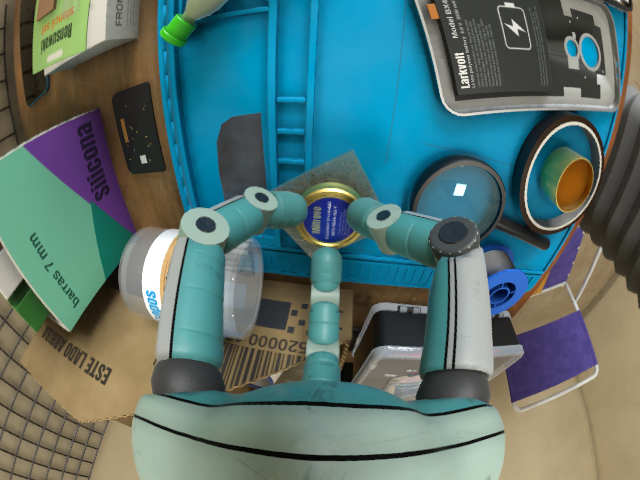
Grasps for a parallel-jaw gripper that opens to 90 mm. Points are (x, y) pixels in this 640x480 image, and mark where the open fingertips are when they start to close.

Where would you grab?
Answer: [[542, 213], [581, 137]]

